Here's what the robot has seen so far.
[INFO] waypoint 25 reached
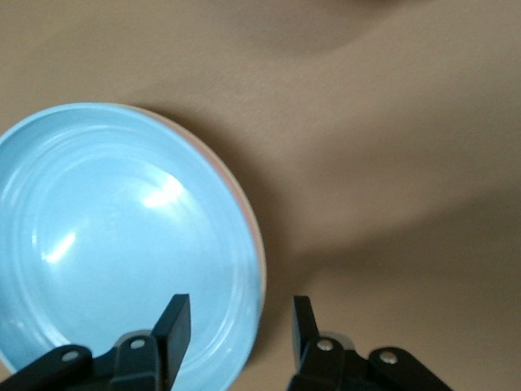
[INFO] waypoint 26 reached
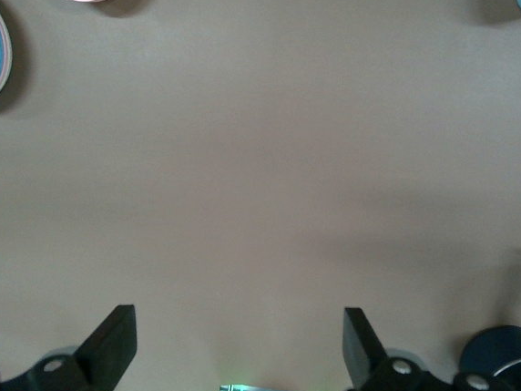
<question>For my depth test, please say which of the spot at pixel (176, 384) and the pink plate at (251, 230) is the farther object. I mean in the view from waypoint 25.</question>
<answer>the spot at pixel (176, 384)</answer>
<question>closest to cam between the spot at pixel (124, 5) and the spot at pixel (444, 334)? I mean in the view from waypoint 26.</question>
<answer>the spot at pixel (124, 5)</answer>
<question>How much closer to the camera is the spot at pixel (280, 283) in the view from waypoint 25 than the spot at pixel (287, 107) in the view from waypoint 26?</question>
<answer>311mm</answer>
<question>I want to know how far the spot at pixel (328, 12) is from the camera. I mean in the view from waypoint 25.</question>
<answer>around 192mm</answer>
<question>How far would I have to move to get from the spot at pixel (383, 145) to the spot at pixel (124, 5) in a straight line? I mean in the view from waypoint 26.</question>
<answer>around 447mm</answer>
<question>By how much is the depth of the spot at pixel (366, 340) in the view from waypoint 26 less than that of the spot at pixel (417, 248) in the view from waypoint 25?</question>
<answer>87mm</answer>
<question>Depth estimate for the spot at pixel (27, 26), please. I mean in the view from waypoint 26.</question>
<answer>around 539mm</answer>
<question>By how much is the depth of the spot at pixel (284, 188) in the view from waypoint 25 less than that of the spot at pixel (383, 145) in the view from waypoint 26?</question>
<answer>330mm</answer>
